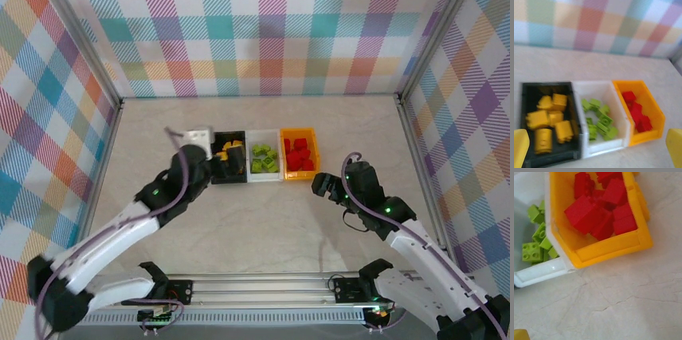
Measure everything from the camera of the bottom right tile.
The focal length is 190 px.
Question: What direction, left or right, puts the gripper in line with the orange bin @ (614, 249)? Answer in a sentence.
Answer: Relative to the end effector, the orange bin @ (614, 249) falls on the left.

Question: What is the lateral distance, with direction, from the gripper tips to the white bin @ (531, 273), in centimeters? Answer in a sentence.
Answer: Laterally, the white bin @ (531, 273) lies away from the gripper tips by 14.6 cm to the left.

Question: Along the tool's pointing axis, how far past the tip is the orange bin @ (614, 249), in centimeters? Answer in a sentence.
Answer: Along the gripper's pointing direction, the orange bin @ (614, 249) lies ahead of the fingertips by 17.3 cm.

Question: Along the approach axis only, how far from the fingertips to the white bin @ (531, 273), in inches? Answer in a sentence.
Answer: Looking down the gripper's axis, the fingertips are behind the white bin @ (531, 273) by 7.8 in.

